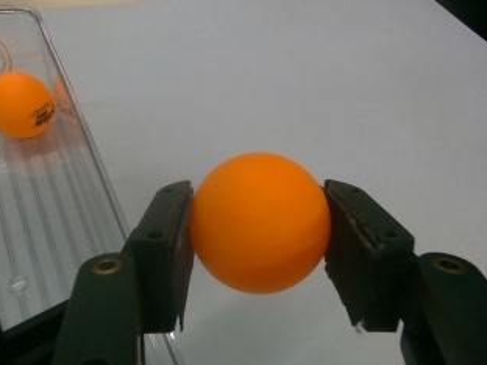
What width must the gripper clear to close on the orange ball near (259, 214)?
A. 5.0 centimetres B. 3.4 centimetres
B
